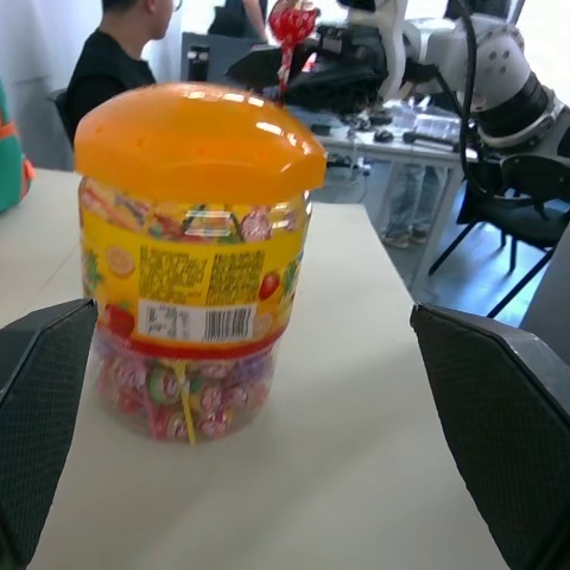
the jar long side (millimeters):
216
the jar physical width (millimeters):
125
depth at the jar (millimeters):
231
